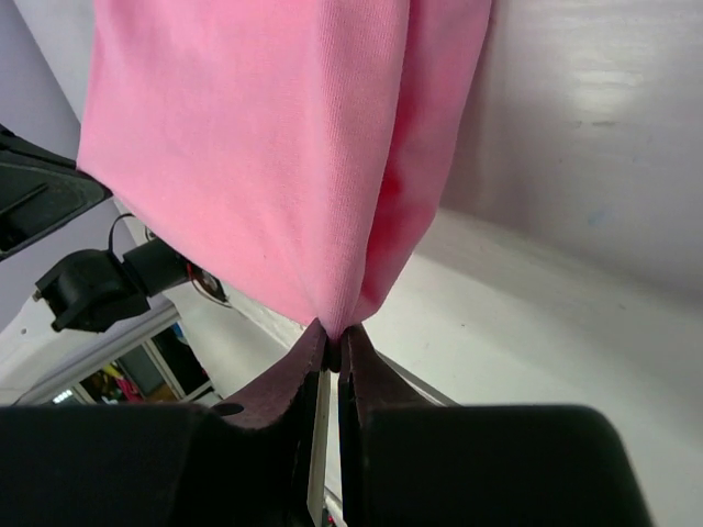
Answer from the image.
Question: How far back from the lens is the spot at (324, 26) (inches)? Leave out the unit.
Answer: 4.4

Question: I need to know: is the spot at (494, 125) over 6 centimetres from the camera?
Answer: Yes.

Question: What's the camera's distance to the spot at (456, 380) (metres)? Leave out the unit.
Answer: 0.241

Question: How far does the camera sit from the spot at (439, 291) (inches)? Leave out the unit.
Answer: 8.1

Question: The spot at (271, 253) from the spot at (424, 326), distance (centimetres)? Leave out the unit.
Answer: 9.8

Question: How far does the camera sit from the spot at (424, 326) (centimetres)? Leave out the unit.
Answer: 23.4

